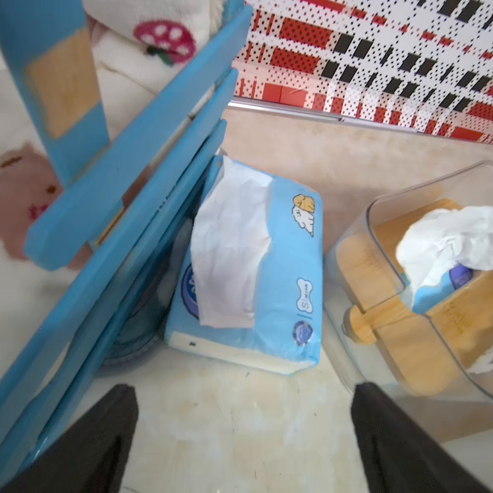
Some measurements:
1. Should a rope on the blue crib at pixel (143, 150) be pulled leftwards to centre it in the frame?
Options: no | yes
no
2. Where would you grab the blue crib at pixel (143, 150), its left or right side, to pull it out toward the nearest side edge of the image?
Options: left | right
left
